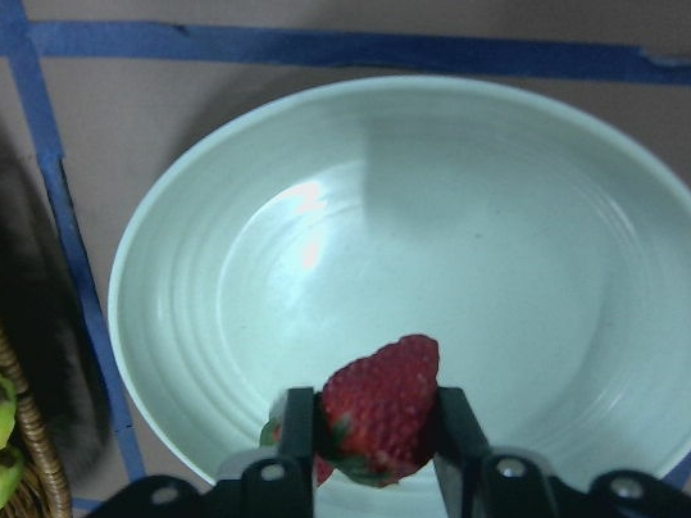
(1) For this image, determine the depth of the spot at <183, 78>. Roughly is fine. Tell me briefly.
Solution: Somewhere near 18 centimeters.
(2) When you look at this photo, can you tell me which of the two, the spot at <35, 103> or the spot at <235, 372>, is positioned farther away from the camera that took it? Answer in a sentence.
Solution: I'd go with the spot at <235, 372>.
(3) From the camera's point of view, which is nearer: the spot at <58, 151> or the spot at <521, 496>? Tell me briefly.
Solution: Should be the spot at <521, 496>.
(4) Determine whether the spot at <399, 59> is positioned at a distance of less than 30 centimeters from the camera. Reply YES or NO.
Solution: YES
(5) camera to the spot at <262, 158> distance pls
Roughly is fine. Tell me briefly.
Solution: 17 centimeters or so.
